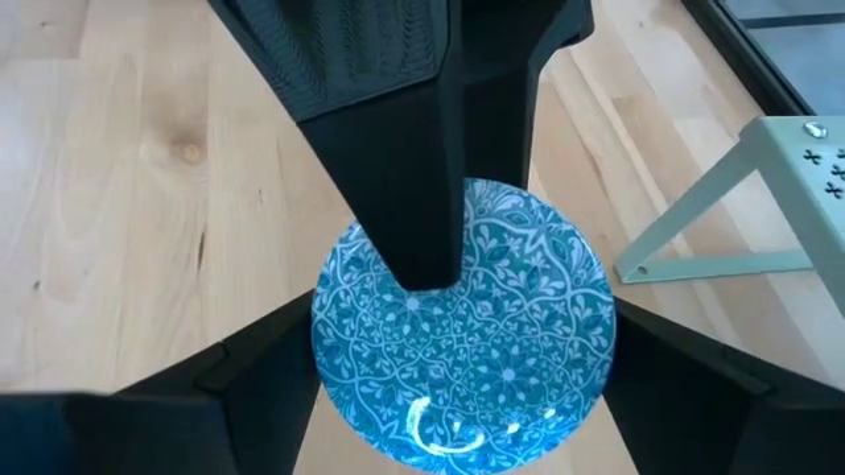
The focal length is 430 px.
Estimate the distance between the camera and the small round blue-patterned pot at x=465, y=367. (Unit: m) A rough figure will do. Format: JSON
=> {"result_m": 0.09}
